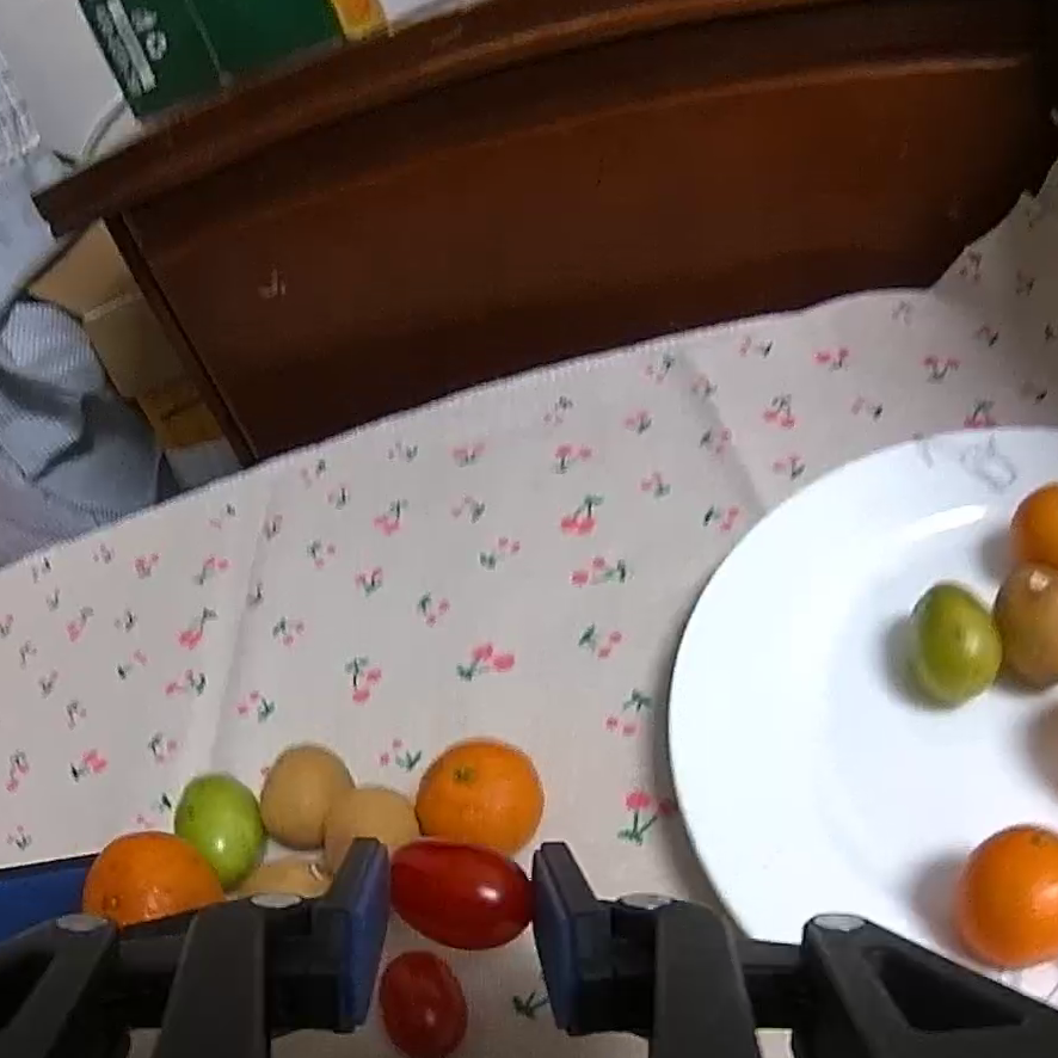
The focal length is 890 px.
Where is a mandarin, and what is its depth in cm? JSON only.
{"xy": [479, 795], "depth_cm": 21.5}
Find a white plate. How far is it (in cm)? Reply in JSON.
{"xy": [803, 756], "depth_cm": 20.6}
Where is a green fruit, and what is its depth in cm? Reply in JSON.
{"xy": [217, 818], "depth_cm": 23.9}
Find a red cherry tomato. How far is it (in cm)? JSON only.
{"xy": [460, 892], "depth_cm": 14.5}
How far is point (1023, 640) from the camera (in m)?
0.186
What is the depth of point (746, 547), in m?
0.251
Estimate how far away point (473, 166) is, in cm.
34.2
